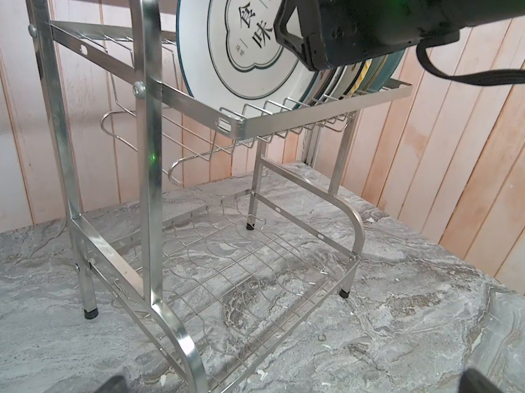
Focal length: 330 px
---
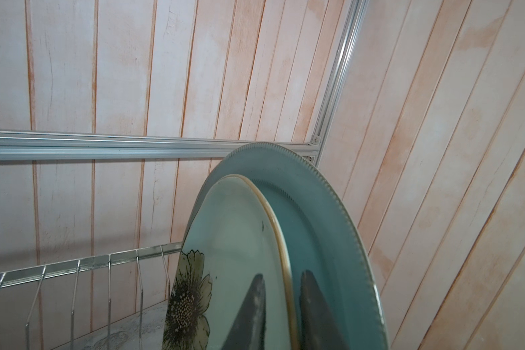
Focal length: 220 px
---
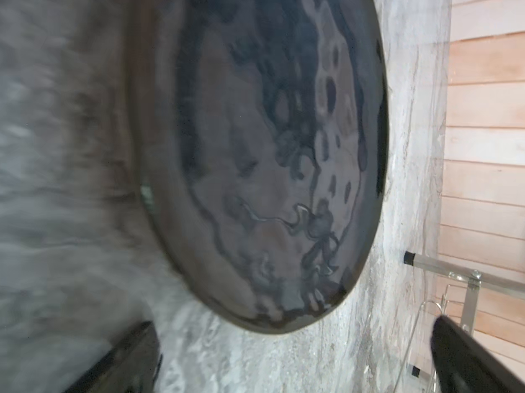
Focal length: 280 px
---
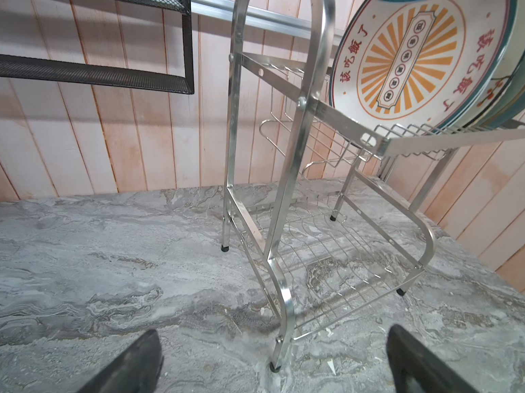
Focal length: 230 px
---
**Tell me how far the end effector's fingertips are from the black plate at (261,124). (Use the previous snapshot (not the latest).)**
71 millimeters.

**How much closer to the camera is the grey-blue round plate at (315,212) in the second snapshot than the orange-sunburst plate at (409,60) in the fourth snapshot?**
148 millimeters.

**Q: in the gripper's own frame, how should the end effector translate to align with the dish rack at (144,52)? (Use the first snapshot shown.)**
Left by 87 millimeters, up by 75 millimeters.

